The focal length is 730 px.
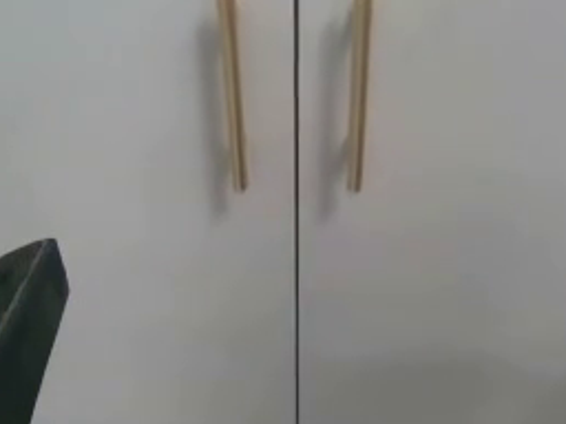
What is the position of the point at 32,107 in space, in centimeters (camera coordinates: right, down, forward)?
(-17.5, -7.2, 51.1)

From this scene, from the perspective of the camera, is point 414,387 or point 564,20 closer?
point 564,20

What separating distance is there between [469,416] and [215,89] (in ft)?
1.46

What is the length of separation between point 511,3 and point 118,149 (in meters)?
0.28

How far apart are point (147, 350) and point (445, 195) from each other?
1.028ft

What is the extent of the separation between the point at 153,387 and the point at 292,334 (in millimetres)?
160

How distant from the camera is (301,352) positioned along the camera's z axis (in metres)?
0.67

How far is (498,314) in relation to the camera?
0.64 metres

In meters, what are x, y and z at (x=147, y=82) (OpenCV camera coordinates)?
(-0.092, -0.085, 0.497)

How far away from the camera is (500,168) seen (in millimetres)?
538

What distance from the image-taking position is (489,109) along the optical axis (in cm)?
50.6

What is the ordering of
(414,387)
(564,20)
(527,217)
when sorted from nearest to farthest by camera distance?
1. (564,20)
2. (527,217)
3. (414,387)

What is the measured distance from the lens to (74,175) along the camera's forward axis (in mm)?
548

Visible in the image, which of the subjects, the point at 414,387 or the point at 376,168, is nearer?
the point at 376,168

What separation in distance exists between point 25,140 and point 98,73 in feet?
0.27

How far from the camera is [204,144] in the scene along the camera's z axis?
1.731 feet

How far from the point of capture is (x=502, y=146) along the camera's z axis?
525 millimetres

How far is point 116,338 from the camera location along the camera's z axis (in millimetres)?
663

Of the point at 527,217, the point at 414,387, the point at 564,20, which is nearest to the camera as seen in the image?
the point at 564,20

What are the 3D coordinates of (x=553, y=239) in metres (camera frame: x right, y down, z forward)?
(0.215, 0.023, 0.579)

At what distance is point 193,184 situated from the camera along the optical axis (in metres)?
0.55

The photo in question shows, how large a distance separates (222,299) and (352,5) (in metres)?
0.28

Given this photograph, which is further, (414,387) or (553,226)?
(414,387)
